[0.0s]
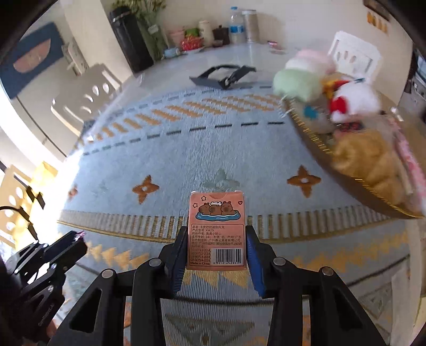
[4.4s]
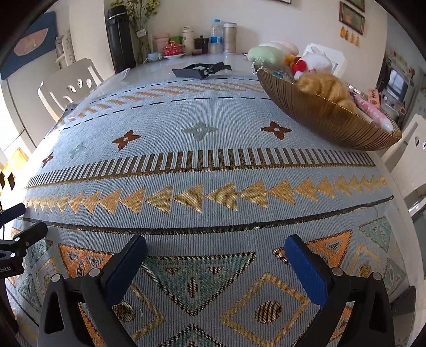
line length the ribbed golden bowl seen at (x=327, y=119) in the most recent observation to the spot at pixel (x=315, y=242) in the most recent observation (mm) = 119
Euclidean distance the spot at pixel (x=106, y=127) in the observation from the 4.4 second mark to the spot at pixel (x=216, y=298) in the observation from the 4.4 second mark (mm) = 274
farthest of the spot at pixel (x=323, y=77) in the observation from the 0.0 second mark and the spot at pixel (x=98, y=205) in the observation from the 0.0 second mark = spot at pixel (x=98, y=205) in the observation from the 0.0 second mark
